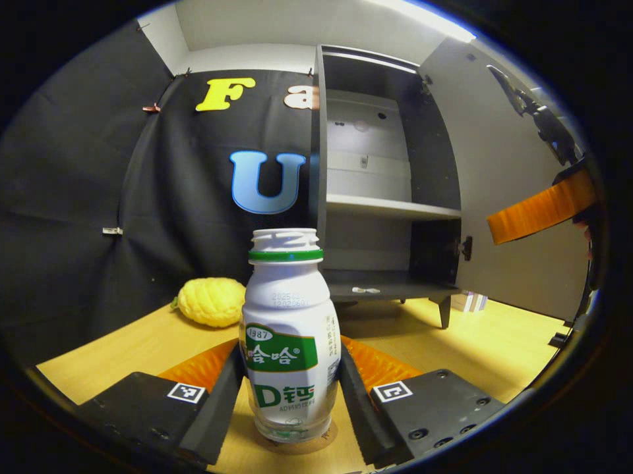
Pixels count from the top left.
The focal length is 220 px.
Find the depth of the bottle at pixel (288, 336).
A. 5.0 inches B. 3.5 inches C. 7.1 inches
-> B
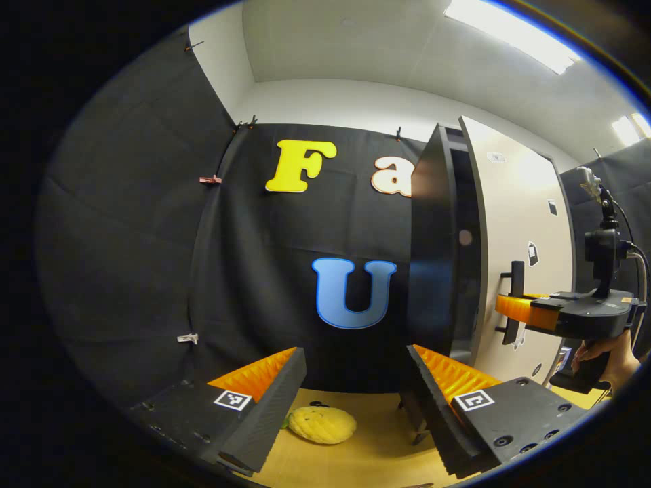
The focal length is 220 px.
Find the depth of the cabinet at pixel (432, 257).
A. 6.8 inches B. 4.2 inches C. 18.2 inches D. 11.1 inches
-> C
